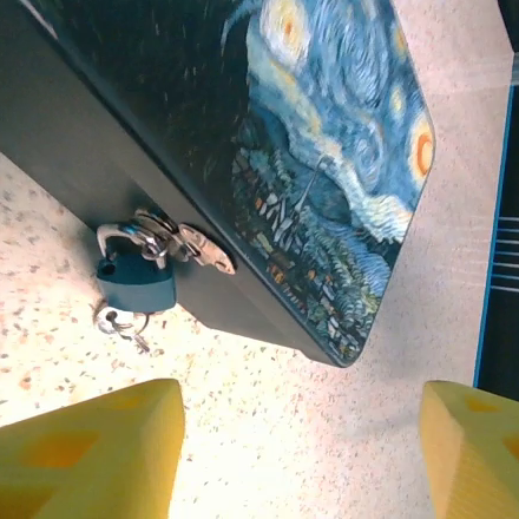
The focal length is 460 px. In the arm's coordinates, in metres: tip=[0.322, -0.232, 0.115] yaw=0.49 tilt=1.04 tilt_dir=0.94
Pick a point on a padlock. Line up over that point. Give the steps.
Padlock: pixel (136, 283)
Going straight down, the gripper lands at: (38, 322)
Error right in the picture ≈ 0.020 m
Error up in the picture ≈ 0.013 m
Picture right, in the arm's axes = (cos(yaw), sin(yaw)) = (cos(0.49), sin(0.49)) = (0.882, 0.471)
Picture up, in the arm's axes = (-sin(yaw), cos(yaw)) = (-0.471, 0.882)
Move = error right × picture right + error up × picture up = 0.020 × (0.882, 0.471) + 0.013 × (-0.471, 0.882) = (0.012, 0.021) m
Goal = tip + move = (0.322, -0.232) + (0.012, 0.021) = (0.334, -0.211) m
Distance to move = √(0.012² + 0.021²) = 0.024 m
Lined up to begin with (within 0.02 m)? 0.024 ≥ 0.02, so no
